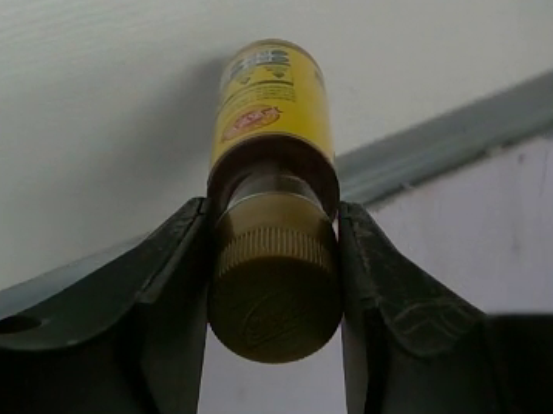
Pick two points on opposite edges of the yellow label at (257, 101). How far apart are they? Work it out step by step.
Physical span ≈ 3.5 cm
Endpoints: (220, 104), (324, 98)
Span in pixels = √((324 - 220)² + (104 - 98)²) = 104 px
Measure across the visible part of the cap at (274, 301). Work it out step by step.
Physical span ≈ 3.6 cm
Endpoints: (274, 192), (274, 362)
Span in pixels = 362 - 192 = 170 px
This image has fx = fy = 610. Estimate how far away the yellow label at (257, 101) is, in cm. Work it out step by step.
Distance = focal length · physical span / span in pixels = 610 · 3.5 / 104 = 20.5 cm
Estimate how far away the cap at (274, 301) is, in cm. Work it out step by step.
Distance = focal length · physical span / span in pixels = 610 · 3.6 / 170 = 12.9 cm
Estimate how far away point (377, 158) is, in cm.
37.4
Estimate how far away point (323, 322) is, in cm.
12.5
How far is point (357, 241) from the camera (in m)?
0.114
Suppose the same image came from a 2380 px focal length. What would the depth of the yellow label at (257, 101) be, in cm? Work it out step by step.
Distance = focal length · physical span / span in pixels = 2380 · 3.5 / 104 = 80.1 cm
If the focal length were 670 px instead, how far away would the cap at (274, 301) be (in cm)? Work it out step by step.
Distance = focal length · physical span / span in pixels = 670 · 3.6 / 170 = 14.2 cm
